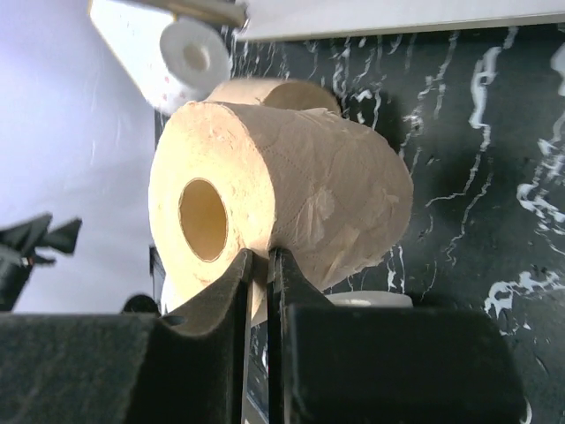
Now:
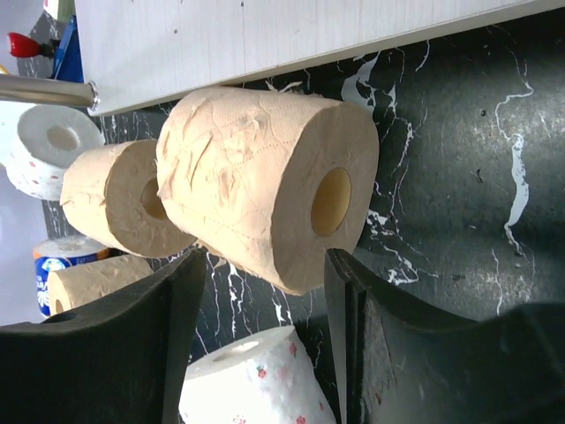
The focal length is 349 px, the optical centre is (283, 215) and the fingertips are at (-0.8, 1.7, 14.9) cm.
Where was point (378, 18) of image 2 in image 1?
out of view
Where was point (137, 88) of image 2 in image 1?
[296, 18]
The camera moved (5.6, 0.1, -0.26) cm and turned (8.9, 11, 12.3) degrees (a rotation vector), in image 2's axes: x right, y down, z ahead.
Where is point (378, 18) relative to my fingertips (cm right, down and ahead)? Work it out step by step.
Same point in image 1: out of view, so can't triangulate
Depth by eye ≈ 15.2 cm
Right of the camera = (x − centre x) × depth ÷ focal length = (378 − 283) × 15.2 ÷ 349 = 4.1 cm
Down from the camera = (y − centre y) × depth ÷ focal length = (18 − 215) × 15.2 ÷ 349 = -8.6 cm
Offset = (right, down, depth) − fingertips = (4.1, -8.6, 15.2) − (-0.8, 1.7, 14.9) = (4.9, -10.3, 0.3) cm
Would closing now pinch that exact spot? no
